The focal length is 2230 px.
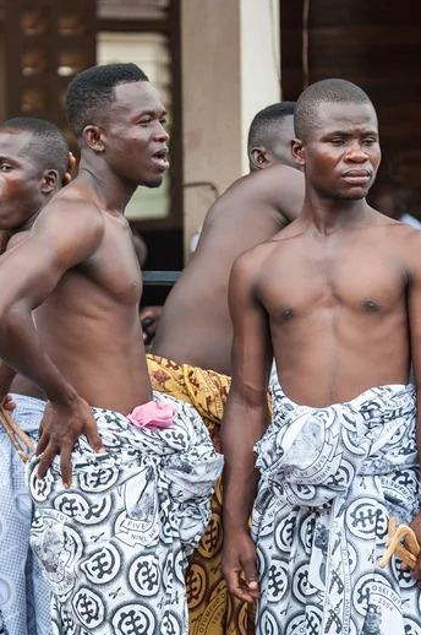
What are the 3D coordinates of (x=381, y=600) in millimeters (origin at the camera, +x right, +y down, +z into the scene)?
(459, 759, 5993)

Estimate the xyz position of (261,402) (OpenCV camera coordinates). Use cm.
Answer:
(15, 25, 662)

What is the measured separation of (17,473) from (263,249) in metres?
1.08

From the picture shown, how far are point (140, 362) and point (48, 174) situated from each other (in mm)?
1350

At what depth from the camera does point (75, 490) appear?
6.06 m

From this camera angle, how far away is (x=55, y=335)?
20.2 feet

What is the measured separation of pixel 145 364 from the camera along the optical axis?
638 centimetres

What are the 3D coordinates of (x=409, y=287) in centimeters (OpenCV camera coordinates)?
(55, -8, 618)

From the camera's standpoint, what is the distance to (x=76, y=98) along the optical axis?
6.59 meters

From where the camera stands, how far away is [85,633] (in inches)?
239

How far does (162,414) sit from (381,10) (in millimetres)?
7917

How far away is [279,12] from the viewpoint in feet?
42.0

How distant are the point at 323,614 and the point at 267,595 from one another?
0.34 metres

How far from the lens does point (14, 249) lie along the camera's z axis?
19.5 feet

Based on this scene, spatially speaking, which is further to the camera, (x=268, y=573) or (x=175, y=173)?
(x=175, y=173)

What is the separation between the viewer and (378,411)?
6.11 meters

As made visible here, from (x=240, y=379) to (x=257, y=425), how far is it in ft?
0.48

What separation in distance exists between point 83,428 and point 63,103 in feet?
26.2

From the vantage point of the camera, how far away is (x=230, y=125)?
11.7m

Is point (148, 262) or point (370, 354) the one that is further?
point (148, 262)
